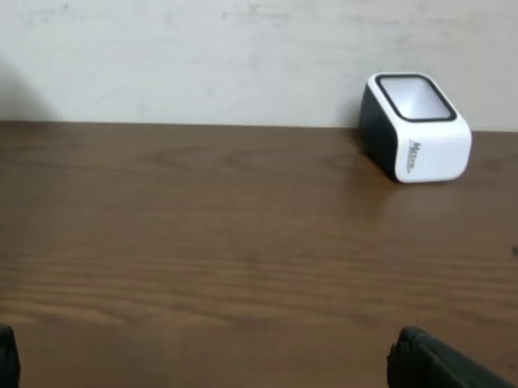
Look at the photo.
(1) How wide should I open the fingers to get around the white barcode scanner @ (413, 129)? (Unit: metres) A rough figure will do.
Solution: 0.12 metres
